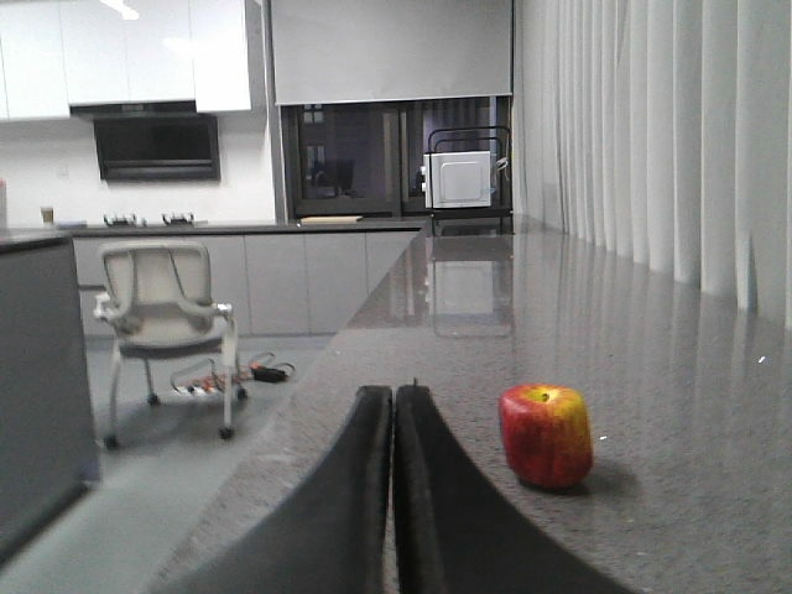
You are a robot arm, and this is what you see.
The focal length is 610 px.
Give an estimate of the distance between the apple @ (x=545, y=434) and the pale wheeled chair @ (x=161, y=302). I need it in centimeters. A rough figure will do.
243 cm
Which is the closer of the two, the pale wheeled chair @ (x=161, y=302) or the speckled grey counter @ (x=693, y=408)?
the speckled grey counter
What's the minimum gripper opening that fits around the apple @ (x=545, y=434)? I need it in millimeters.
62 mm
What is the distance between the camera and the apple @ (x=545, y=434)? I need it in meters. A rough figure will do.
0.42 m
